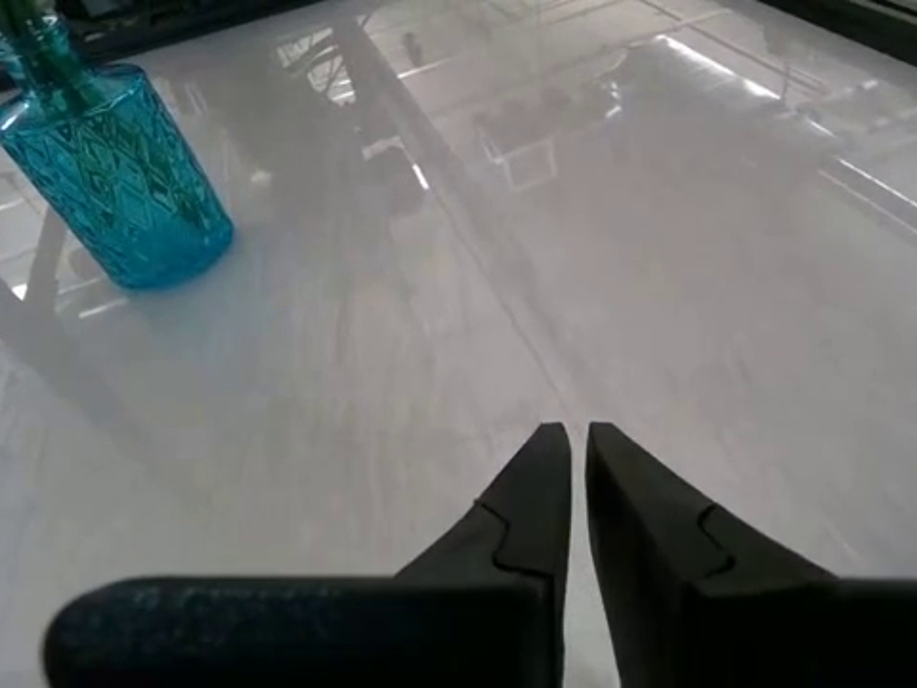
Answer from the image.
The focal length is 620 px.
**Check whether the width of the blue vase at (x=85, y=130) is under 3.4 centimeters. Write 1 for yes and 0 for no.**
0

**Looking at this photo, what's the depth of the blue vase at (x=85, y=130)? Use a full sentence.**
The blue vase at (x=85, y=130) is at a depth of 250 millimeters.

